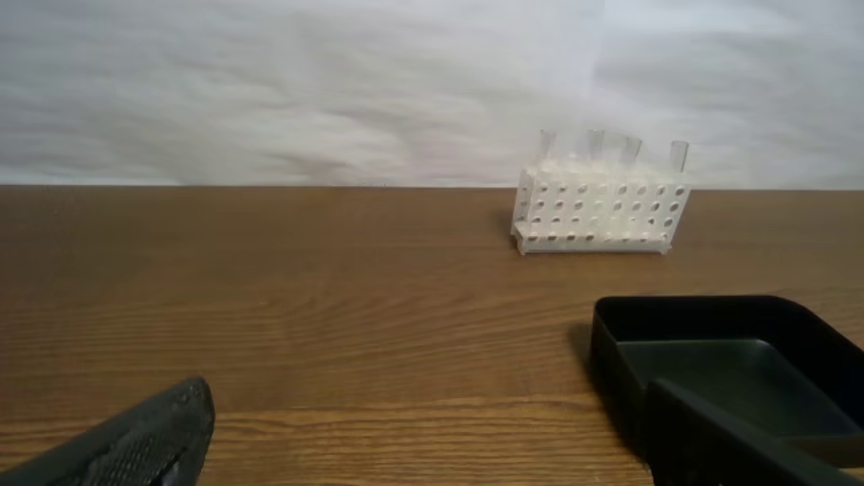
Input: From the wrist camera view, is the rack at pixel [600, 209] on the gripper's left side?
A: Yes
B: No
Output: B
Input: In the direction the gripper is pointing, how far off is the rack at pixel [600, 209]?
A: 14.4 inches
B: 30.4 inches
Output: A
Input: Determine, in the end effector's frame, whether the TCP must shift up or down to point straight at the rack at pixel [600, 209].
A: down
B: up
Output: A
